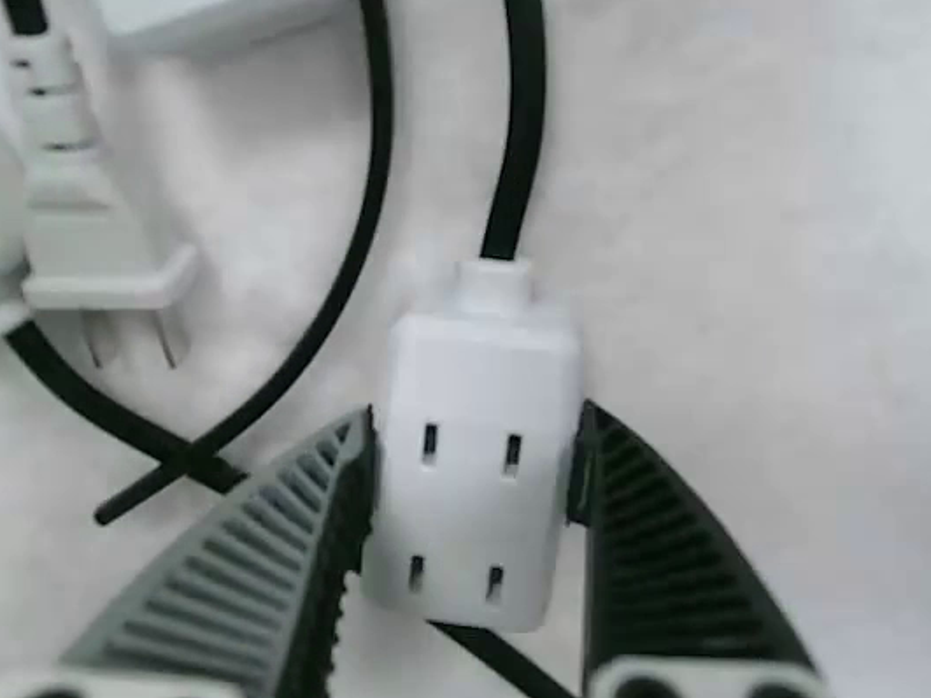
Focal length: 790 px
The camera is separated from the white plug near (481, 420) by 11.0 centimeters.
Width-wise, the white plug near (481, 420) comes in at 2.7 centimeters.
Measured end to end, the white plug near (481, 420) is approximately 5.2 centimeters.
